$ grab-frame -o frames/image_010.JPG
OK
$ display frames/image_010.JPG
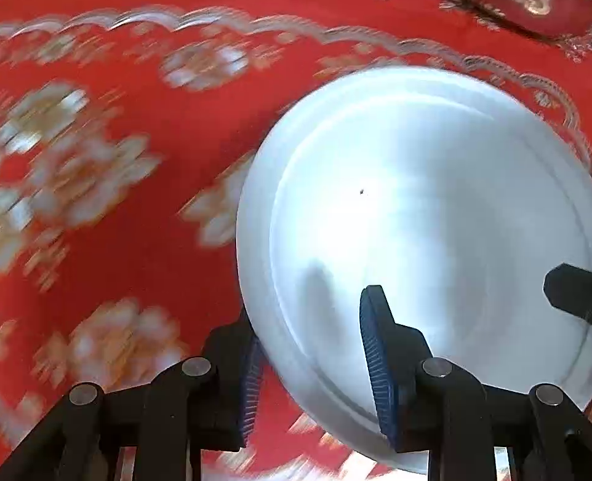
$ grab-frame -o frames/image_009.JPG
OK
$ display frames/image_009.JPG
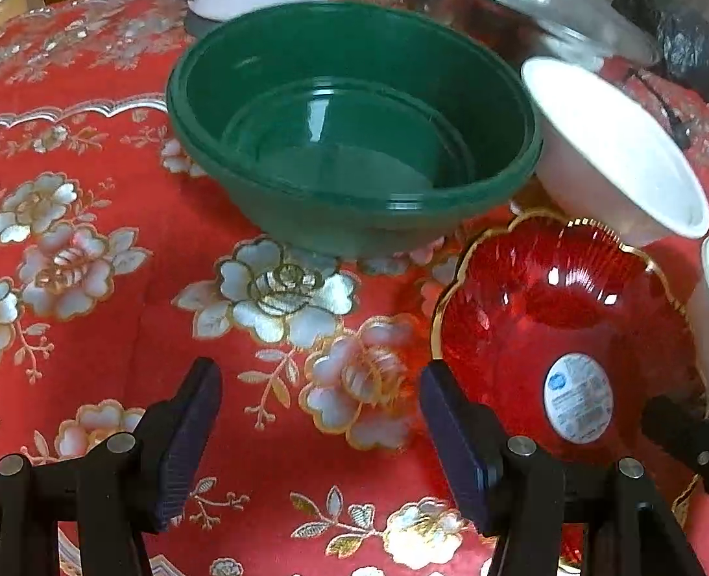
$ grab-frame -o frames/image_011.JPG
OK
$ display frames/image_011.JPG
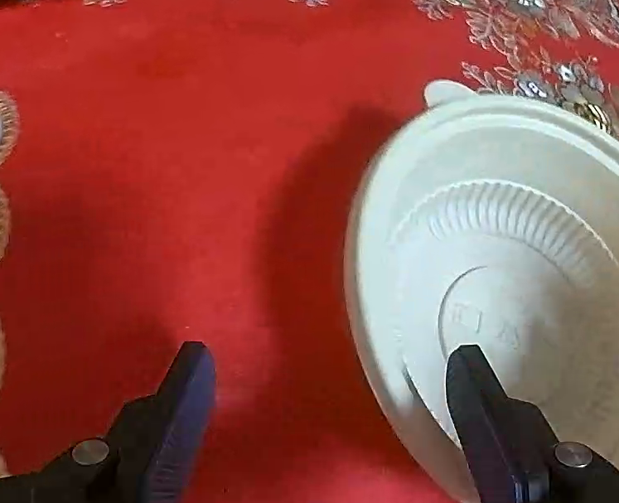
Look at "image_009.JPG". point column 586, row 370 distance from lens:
171 mm
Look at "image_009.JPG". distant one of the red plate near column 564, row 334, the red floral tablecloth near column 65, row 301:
the red plate
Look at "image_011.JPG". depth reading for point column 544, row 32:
277 mm
